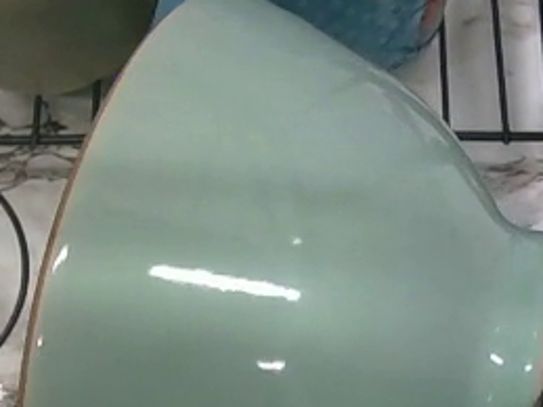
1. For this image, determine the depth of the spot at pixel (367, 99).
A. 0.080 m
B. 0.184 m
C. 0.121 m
C
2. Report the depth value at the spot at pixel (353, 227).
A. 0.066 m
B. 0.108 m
B
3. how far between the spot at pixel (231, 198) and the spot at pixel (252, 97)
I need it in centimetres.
1.6 cm
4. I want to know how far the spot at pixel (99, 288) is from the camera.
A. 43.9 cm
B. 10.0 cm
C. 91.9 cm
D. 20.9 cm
B
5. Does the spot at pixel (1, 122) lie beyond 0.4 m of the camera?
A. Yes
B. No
B
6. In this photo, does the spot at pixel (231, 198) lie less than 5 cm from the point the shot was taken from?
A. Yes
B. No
B
